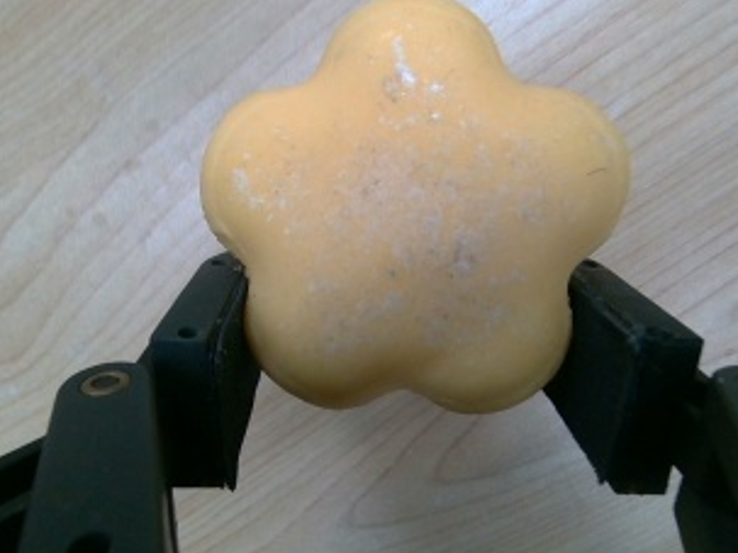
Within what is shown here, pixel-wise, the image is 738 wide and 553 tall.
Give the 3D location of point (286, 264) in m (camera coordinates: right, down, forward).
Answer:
(-0.012, -0.002, 0.078)

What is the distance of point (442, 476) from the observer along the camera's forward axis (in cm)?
14.7

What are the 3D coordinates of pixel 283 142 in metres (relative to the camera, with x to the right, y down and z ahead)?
(-0.013, -0.020, 0.078)

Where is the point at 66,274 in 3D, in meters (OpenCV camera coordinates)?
(-0.085, -0.001, 0.144)

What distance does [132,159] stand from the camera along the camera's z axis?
0.453 feet

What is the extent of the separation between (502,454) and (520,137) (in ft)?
0.322

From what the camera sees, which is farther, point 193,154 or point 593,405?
point 193,154

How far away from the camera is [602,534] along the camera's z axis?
0.148 metres

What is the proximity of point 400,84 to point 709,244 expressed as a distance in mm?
102

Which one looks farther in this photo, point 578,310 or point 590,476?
point 590,476

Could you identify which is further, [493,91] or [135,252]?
[135,252]

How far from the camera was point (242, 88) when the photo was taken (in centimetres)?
13.4

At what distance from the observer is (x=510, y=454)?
14.5cm

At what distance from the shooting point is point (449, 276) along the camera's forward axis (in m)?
0.078

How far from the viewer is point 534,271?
79 millimetres

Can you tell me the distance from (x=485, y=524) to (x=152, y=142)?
139mm

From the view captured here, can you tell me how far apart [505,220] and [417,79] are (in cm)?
2.4

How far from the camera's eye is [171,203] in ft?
0.457

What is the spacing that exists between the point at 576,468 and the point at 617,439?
78mm

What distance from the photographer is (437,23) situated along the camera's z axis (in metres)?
0.077

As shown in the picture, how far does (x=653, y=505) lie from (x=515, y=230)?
0.112 metres
